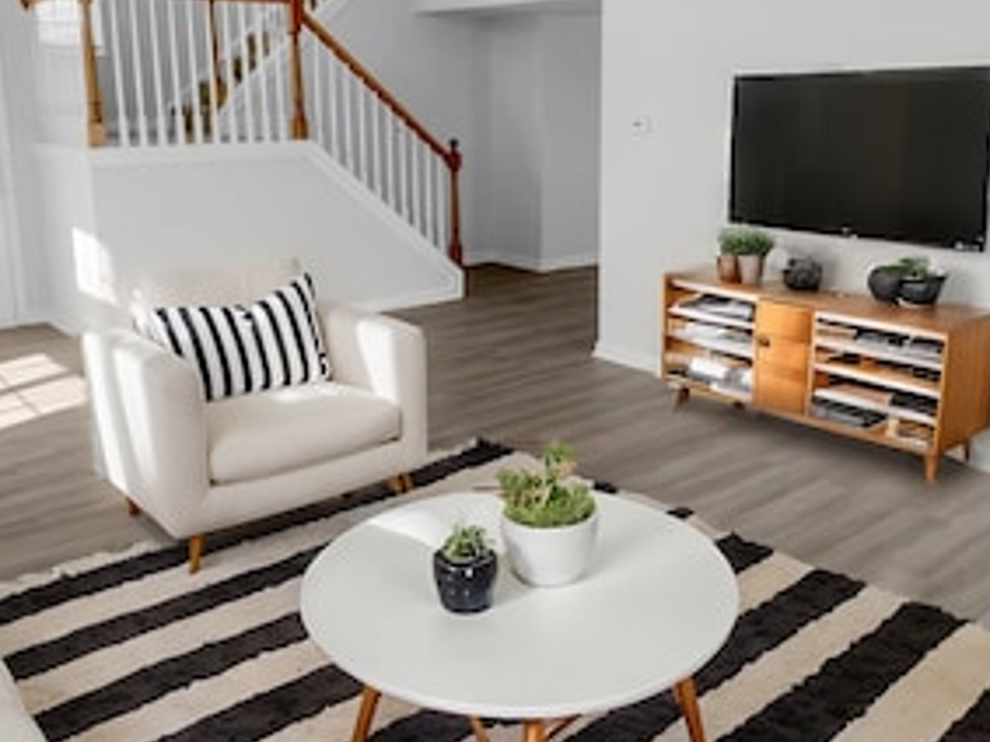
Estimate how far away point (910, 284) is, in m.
4.336
